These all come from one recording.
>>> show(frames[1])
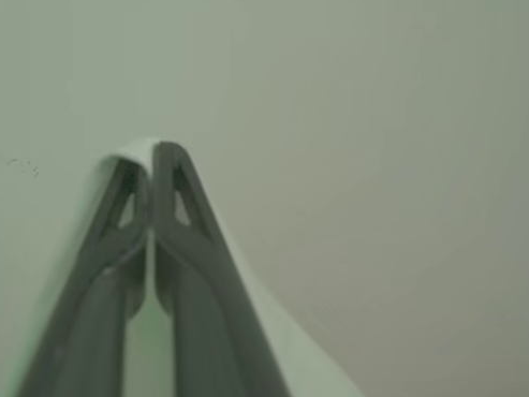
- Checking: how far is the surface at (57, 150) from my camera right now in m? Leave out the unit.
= 0.237
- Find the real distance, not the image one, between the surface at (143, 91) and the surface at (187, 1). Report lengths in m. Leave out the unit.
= 0.052
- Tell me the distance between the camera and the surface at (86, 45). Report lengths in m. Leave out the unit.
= 0.236
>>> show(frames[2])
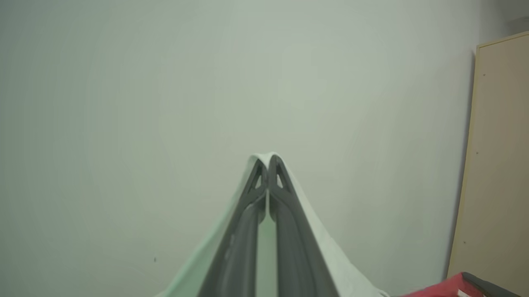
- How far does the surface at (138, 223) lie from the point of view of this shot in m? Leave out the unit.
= 0.425
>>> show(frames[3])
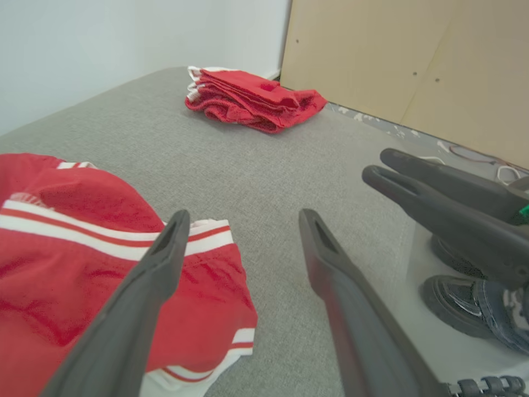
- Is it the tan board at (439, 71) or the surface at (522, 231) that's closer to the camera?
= surface at (522, 231)
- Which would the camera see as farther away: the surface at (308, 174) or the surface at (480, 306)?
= surface at (480, 306)
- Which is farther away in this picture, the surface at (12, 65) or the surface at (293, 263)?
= surface at (12, 65)
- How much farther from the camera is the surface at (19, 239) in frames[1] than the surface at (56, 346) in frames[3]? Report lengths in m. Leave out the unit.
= 0.144
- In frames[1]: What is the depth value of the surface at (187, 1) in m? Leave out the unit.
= 0.256
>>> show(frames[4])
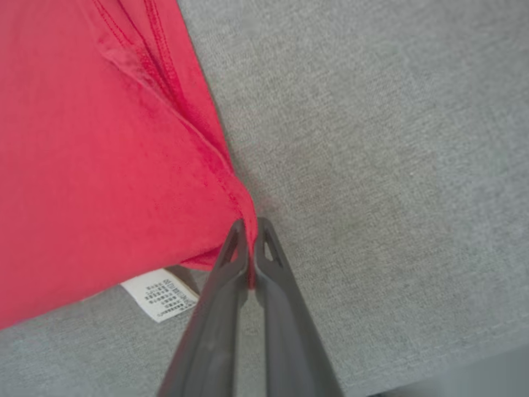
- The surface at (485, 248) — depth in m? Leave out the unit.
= 0.104
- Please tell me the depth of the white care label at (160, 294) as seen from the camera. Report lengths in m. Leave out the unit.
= 0.124
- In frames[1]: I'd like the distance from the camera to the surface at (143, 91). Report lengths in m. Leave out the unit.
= 0.253
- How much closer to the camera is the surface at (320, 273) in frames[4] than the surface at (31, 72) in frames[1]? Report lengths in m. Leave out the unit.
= 0.112
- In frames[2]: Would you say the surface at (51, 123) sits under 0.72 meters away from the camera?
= yes
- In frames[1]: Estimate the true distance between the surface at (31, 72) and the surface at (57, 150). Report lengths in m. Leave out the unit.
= 0.040
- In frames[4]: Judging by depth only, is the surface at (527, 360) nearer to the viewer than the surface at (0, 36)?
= yes
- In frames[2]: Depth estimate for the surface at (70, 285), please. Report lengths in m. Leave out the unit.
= 0.364
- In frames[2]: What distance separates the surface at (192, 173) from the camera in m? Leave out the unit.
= 0.473
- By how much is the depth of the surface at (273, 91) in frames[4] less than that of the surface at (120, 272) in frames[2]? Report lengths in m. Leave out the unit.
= 0.278
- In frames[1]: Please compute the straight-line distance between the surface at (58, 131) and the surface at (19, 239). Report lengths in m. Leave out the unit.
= 0.056
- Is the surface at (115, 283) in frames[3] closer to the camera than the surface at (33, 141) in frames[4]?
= yes
